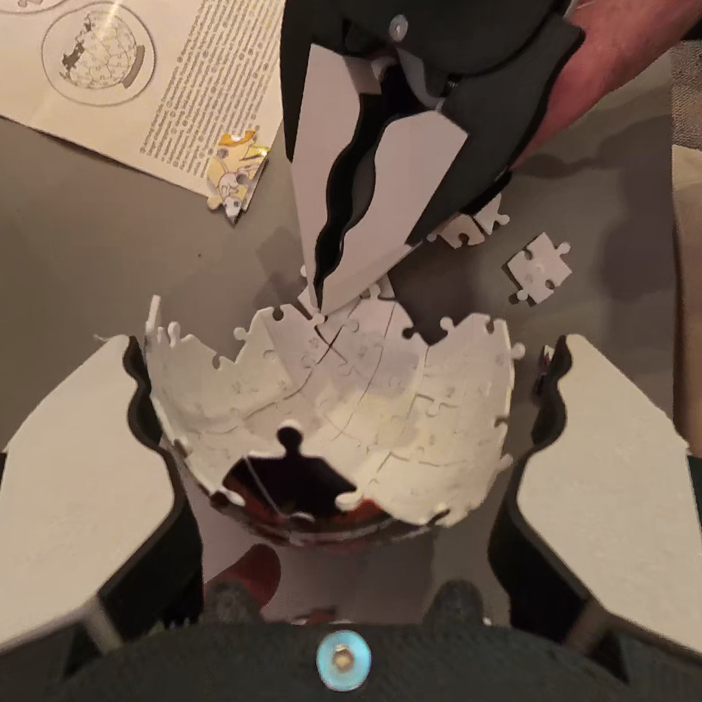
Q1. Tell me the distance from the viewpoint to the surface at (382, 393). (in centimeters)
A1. 19.4 cm

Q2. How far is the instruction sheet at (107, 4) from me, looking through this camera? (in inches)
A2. 8.2 in

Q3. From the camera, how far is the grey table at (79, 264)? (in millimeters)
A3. 199 mm

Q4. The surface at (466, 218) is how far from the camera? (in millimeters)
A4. 227 mm

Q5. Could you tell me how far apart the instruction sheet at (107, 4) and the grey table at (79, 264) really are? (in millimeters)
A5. 125 mm

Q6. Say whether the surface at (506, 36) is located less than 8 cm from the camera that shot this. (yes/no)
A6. No

